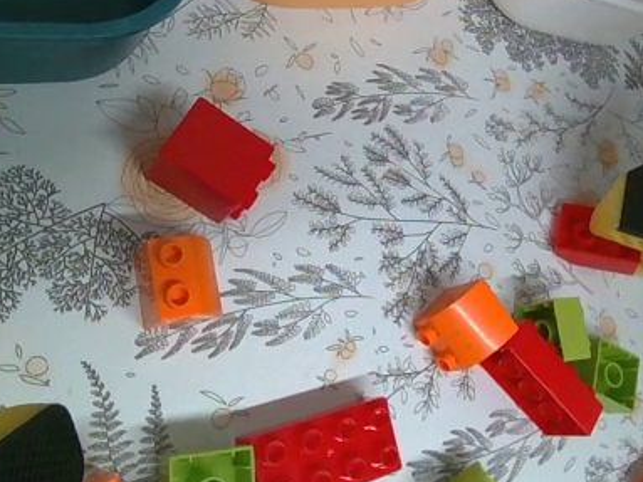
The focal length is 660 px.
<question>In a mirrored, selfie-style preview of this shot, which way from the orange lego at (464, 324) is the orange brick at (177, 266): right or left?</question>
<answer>Right.</answer>
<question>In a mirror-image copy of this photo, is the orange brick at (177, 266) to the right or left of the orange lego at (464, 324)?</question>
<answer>Right.</answer>
